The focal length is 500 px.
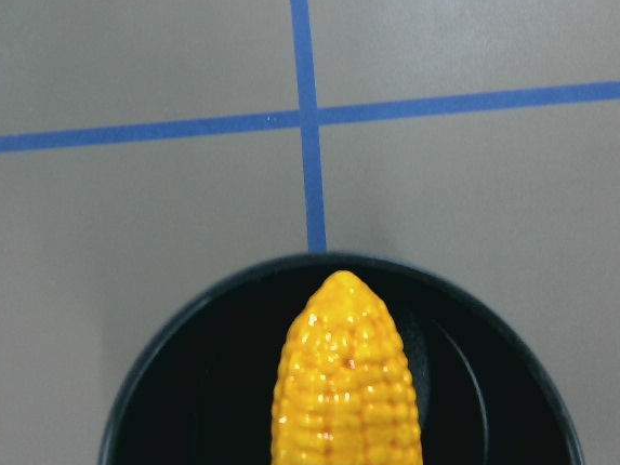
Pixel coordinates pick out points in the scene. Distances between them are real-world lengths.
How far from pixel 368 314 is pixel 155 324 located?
15.2 cm

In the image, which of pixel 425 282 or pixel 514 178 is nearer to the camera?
pixel 425 282

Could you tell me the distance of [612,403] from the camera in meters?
0.257

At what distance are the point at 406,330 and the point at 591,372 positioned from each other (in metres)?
0.098

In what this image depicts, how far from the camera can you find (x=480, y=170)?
0.272 m

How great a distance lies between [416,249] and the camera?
0.270 metres

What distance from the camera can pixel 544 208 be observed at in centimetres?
26.8

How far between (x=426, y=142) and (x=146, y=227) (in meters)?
0.163

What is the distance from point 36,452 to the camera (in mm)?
270

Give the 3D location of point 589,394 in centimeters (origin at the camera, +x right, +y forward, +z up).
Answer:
(14.3, 25.8, -8.3)

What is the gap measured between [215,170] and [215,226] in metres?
0.032

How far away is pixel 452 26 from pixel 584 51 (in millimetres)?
72

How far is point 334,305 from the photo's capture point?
0.166 meters

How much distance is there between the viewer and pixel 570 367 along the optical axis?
26.0 cm

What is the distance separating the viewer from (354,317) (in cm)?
16.4

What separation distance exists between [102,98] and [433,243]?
0.206 meters

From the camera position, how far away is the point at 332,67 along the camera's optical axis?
0.924 feet

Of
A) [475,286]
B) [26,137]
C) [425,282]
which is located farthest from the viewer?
[26,137]

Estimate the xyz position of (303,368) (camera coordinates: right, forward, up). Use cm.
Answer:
(-0.2, 15.9, -4.3)

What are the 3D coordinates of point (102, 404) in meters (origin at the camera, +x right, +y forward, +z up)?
(-0.114, 0.271, -0.094)

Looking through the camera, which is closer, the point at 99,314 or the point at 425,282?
the point at 425,282

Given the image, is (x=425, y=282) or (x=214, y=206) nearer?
(x=425, y=282)

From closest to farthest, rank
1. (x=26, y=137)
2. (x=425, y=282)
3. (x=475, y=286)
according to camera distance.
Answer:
1. (x=425, y=282)
2. (x=475, y=286)
3. (x=26, y=137)
